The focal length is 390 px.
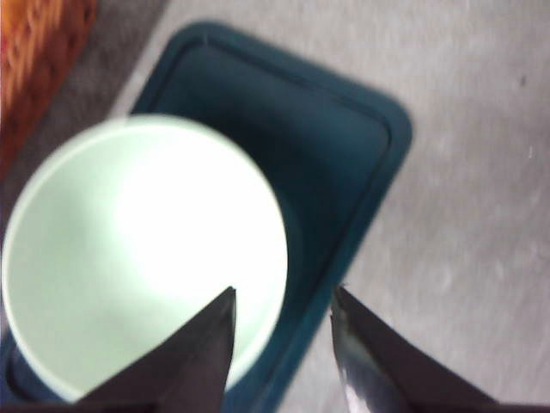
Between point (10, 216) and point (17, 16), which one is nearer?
point (17, 16)

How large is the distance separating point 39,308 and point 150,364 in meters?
0.14

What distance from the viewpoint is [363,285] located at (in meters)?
0.22

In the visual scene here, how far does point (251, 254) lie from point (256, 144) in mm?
68

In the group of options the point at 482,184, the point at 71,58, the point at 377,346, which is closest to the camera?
the point at 377,346

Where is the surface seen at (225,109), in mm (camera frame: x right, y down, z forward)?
(-35, -58, 238)

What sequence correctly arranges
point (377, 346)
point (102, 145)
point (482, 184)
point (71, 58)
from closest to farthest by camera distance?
1. point (377, 346)
2. point (102, 145)
3. point (482, 184)
4. point (71, 58)

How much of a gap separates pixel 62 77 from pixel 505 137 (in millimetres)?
269

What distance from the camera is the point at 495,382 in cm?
20.9

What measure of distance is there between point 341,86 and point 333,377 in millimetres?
166

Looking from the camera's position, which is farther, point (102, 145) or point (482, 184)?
point (482, 184)

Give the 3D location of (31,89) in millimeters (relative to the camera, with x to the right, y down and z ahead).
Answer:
(-143, -66, 222)

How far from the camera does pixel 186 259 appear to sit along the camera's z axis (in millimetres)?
225

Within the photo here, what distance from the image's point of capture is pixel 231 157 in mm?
181

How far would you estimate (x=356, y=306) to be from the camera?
0.11m

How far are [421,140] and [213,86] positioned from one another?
12.9cm

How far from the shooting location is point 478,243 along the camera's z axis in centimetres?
21.8

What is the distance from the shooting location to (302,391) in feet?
0.72

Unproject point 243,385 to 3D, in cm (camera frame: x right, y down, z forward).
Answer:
(-2.2, 10.1, 21.9)

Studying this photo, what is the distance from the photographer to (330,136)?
22.9 centimetres

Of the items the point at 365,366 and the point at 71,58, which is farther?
the point at 71,58

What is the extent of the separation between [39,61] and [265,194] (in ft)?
0.51

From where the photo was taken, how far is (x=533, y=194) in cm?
21.8
